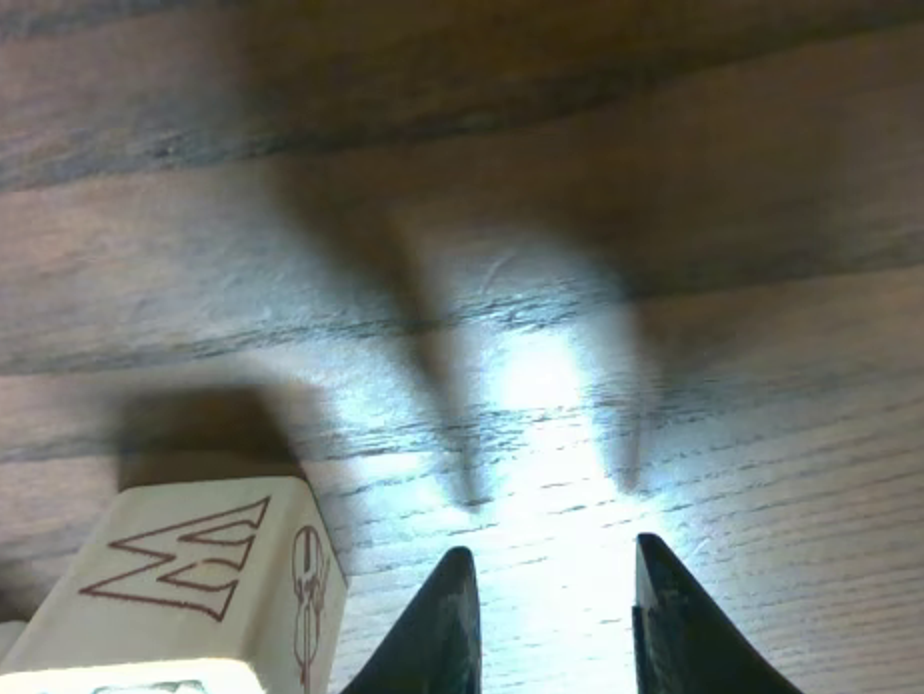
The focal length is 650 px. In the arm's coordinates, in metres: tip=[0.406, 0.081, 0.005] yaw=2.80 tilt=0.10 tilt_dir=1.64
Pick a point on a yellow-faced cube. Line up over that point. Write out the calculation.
Yellow-faced cube: at (187, 621)
Where the gripper would land: (533, 527)
Error right in the picture ≈ -0.044 m
Error up in the picture ≈ 0.009 m (as if seen from straight overhead; perspective puts the point's pixel below the landing spot)
Picture right, in the arm's axes = (cos(yaw), sin(yaw)) = (cos(2.80), sin(2.80)) = (-0.942, 0.335)
Picture up, in the arm's axes = (-sin(yaw), cos(yaw)) = (-0.335, -0.942)
Move = error right × picture right + error up × picture up = -0.044 × (-0.942, 0.335) + 0.009 × (-0.335, -0.942) = (0.038, -0.023) m
New position = tip + move = (0.406, 0.081) + (0.038, -0.023) = (0.444, 0.058) m
Distance to move = √(0.038² + (-0.023)²) = 0.044 m
Lined up to begin with (within 0.02 m)? 0.044 ≥ 0.02, so no
